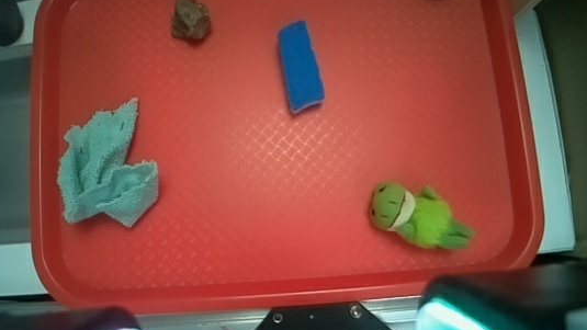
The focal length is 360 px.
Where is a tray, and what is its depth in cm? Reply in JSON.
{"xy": [286, 283], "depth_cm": 28.5}
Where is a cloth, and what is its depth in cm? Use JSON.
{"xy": [104, 168], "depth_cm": 27.6}
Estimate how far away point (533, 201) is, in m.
0.283
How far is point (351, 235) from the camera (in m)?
0.292
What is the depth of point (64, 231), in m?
0.289
